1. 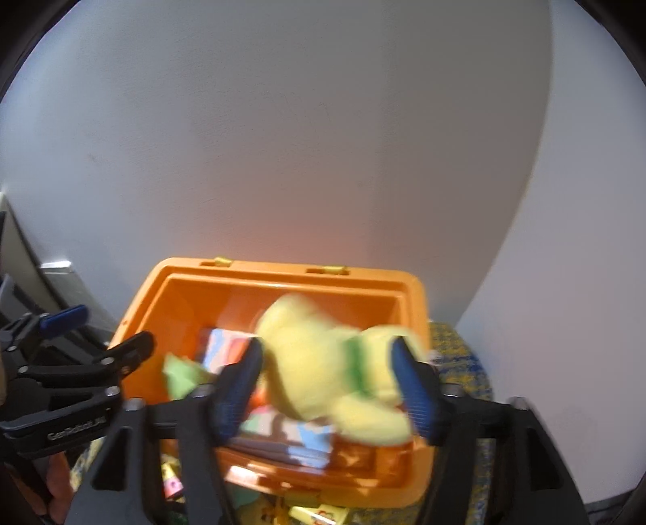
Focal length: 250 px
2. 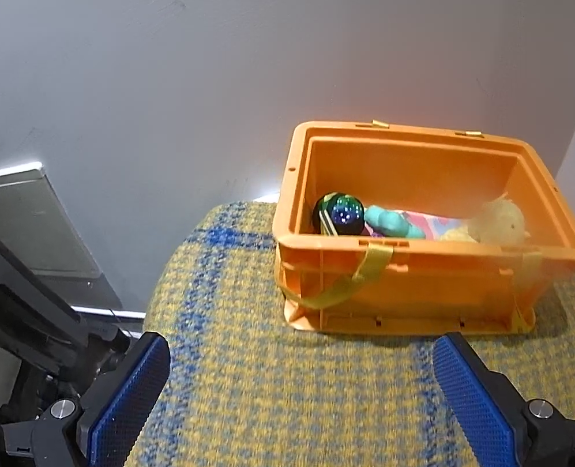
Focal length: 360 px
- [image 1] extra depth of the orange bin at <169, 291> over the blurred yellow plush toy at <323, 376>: 136 millimetres
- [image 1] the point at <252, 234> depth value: 300 millimetres
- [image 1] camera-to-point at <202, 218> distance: 287 millimetres
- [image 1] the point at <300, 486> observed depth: 109 millimetres
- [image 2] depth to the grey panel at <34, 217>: 530 millimetres
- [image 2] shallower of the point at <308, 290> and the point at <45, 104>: the point at <308, 290>
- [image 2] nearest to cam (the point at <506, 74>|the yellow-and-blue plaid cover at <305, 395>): the yellow-and-blue plaid cover at <305, 395>
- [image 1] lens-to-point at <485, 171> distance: 206 millimetres
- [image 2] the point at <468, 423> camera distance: 81 millimetres
